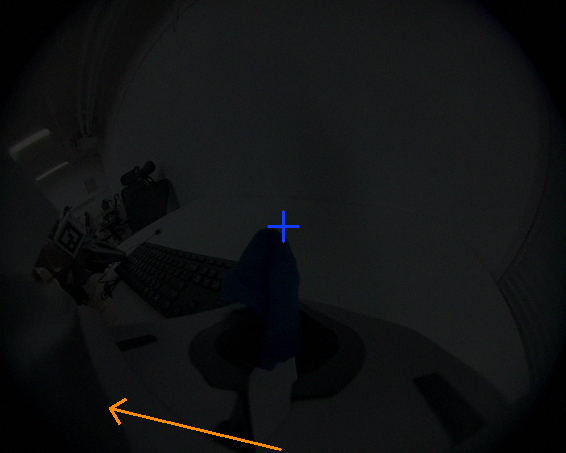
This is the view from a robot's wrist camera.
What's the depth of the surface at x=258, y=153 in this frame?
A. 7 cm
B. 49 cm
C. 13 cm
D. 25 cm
B. 49 cm
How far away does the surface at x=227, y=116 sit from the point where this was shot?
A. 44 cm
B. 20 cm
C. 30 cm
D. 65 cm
A. 44 cm
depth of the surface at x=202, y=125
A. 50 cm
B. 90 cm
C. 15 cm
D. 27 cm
A. 50 cm
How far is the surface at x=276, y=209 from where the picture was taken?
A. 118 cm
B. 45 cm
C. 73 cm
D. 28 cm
B. 45 cm
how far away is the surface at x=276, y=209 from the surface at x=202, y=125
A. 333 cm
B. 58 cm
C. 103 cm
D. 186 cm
B. 58 cm
